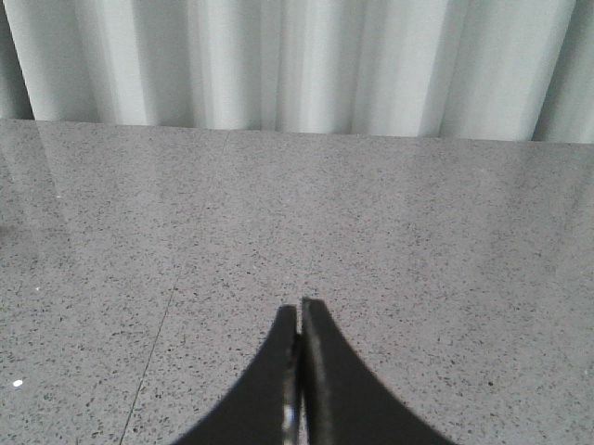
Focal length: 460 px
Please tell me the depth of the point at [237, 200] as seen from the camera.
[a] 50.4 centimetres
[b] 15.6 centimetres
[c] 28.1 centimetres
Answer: a
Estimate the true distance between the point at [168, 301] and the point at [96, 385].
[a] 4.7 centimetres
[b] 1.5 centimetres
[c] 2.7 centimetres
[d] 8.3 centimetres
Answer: d
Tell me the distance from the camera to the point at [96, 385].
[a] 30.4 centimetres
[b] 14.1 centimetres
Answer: a
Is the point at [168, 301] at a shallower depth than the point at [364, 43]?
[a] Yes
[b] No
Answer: a
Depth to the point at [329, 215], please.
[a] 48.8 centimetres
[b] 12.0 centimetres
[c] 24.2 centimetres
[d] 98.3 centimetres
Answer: a
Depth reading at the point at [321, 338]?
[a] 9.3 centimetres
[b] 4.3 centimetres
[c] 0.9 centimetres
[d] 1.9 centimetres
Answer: a
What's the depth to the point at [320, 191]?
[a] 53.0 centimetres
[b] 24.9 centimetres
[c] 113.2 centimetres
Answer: a
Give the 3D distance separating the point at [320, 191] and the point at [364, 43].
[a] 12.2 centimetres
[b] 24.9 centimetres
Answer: b
